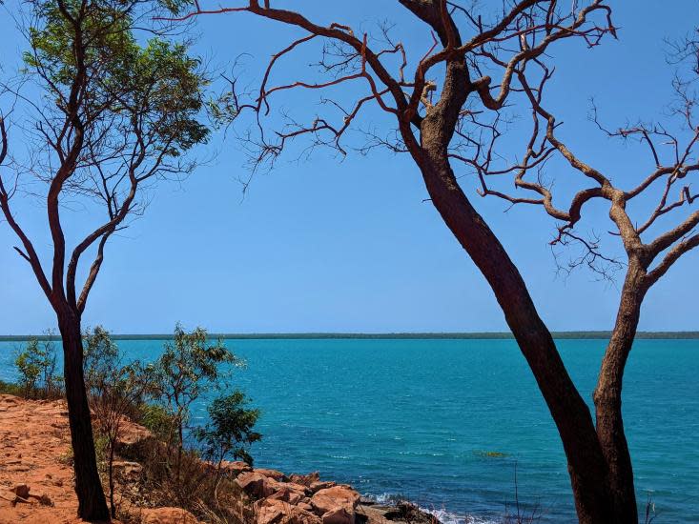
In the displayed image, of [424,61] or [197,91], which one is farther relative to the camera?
[197,91]

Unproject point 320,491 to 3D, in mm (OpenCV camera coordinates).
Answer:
(-694, 5510, 15846)

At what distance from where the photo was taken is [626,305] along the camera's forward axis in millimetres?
5197

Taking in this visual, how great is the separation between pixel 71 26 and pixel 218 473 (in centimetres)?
765

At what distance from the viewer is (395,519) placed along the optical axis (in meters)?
15.9

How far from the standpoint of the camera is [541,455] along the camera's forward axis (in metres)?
26.5

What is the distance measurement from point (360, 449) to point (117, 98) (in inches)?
843

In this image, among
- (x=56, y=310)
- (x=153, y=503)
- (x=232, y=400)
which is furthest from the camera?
(x=232, y=400)

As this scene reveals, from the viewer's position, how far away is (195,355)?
12.2m

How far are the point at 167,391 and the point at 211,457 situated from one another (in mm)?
3131

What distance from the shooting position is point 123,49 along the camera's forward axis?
894 centimetres

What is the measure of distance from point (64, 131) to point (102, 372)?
3.69 m

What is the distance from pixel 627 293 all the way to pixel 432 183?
176 cm

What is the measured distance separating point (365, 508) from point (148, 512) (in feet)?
29.3

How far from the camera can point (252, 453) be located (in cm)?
2543

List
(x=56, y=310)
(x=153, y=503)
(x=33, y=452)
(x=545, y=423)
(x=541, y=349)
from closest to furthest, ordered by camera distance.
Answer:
(x=541, y=349)
(x=56, y=310)
(x=153, y=503)
(x=33, y=452)
(x=545, y=423)

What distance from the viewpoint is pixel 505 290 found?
4.65 meters

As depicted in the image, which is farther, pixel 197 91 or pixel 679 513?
pixel 679 513

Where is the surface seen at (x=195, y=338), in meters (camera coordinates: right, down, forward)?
(-2.94, 1.46, 12.41)

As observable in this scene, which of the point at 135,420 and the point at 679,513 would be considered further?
the point at 679,513

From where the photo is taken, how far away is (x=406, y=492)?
776 inches

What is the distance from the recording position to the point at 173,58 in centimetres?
959

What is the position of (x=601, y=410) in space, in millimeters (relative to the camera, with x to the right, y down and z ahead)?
(1794, 1060, 4830)
